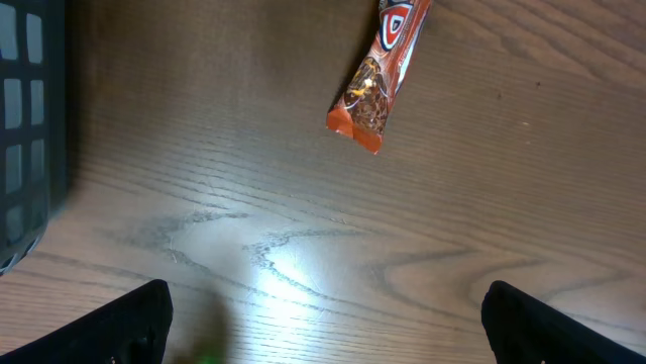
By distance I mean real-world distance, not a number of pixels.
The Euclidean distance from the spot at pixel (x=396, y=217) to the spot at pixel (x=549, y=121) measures 6.7in.
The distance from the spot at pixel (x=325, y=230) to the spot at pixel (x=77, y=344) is 9.5in.
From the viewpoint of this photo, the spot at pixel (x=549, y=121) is 12.0in away.
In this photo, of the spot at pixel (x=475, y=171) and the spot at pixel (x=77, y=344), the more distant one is the spot at pixel (x=475, y=171).
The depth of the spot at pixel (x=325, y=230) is 11.7in.
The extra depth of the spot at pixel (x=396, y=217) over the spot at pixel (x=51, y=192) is 2.7in.
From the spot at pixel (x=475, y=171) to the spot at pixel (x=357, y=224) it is 4.8in.
